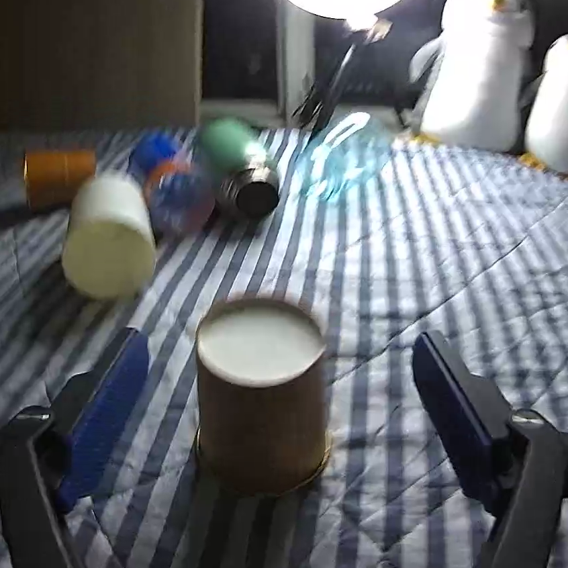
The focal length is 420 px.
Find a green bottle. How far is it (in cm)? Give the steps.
Position in the image: (237, 162)
Opposite edges: (212, 180), (269, 155)
Span in the image = √((269 - 212)² + (180 - 155)²) = 62 px
Real span ≈ 6.3 cm
Distance = focal length × real span / span in the image = 420 × 6.3 / 62 = 42.7 cm
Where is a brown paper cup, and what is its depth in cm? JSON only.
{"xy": [260, 350], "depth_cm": 16.5}
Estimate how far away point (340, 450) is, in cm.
20.7
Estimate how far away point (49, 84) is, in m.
0.691
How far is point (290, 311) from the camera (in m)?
0.184
